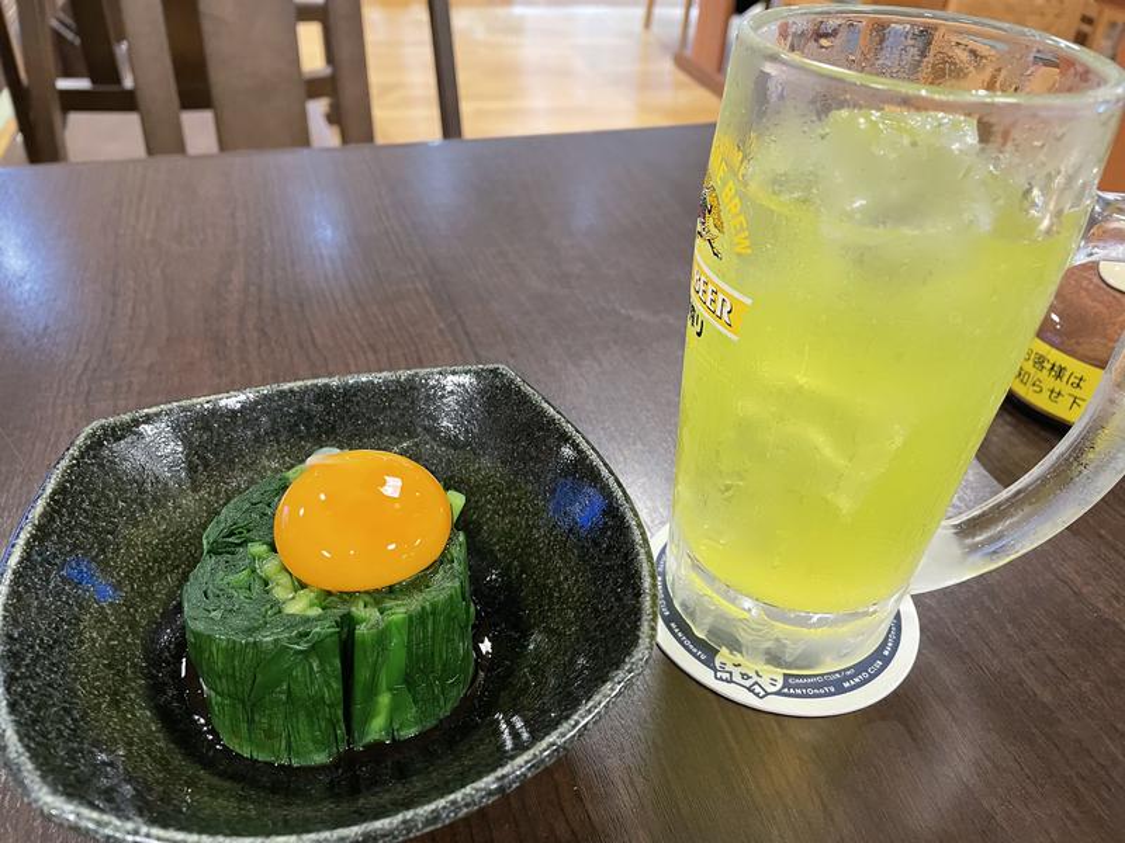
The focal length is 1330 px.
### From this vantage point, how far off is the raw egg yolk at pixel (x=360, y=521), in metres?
around 0.328 metres

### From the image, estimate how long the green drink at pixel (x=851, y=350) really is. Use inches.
around 4.7 inches

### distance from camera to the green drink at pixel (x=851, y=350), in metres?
around 0.306 metres

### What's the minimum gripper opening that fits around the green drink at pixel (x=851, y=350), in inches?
around 2.9 inches

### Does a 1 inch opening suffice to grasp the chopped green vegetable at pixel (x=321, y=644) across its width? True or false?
false

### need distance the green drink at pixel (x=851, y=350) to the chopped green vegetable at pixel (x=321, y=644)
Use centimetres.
around 14.2 centimetres

